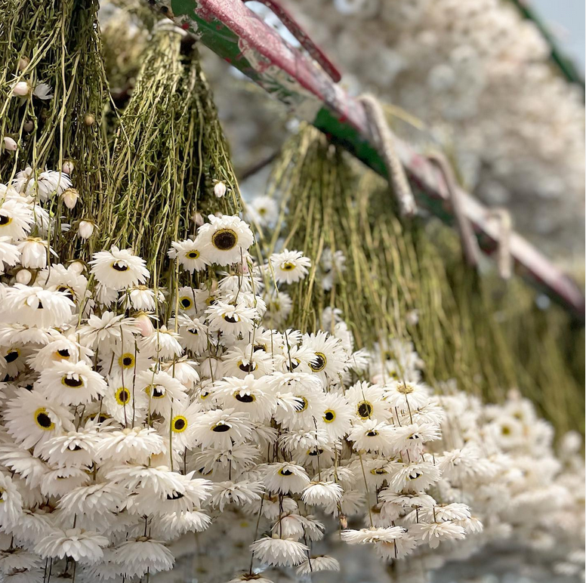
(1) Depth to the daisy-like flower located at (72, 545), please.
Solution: 24.9 in
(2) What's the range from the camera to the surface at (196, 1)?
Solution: 29.8 in
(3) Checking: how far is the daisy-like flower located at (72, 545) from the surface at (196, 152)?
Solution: 13.6 in
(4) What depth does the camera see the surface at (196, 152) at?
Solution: 31.5 in
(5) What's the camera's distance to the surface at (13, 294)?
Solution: 25.2 in
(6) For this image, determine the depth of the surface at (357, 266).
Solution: 35.4 in
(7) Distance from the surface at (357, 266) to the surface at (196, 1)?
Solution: 11.6 in
